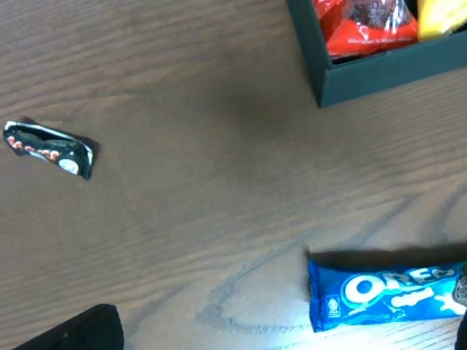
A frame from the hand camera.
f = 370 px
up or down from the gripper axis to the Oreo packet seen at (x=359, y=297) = Down.
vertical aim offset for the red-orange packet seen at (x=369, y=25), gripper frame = 6.6 cm up.
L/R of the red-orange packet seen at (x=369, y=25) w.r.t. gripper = Right.
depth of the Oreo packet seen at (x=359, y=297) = 27.9 cm.
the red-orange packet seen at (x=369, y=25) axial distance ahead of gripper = 24.1 cm.
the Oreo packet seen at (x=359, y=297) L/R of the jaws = Right.
